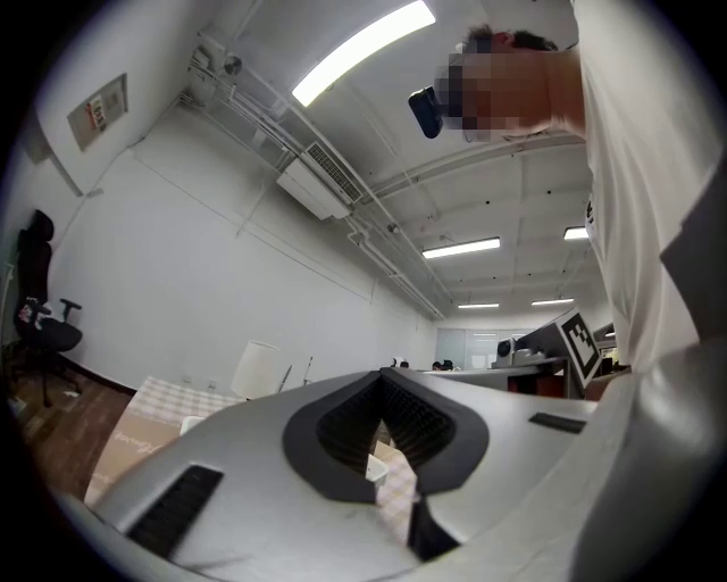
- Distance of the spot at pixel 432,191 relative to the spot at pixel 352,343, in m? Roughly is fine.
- I get 2.7 metres.
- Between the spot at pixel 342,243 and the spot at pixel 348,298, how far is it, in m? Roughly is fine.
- Straight line: 0.9 metres.
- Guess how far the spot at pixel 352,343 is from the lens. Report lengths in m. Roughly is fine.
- Around 2.9 metres.
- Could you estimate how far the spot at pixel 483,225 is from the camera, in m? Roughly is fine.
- Estimated at 2.6 metres.
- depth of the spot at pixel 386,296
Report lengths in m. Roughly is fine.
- About 3.8 metres from the camera.
